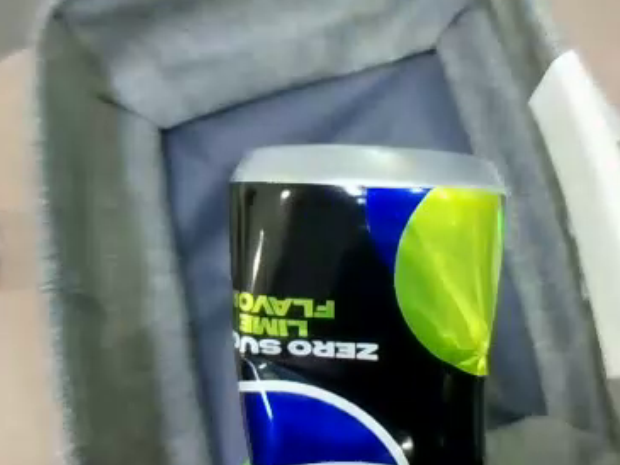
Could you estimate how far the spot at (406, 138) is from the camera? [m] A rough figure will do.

About 0.32 m

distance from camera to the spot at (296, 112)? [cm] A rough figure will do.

About 34 cm

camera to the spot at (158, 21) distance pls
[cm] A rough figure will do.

About 31 cm

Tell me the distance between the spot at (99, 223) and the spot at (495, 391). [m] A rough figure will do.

About 0.21 m

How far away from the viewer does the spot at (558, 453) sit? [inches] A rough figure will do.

About 10 in

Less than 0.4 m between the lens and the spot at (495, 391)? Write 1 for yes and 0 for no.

1

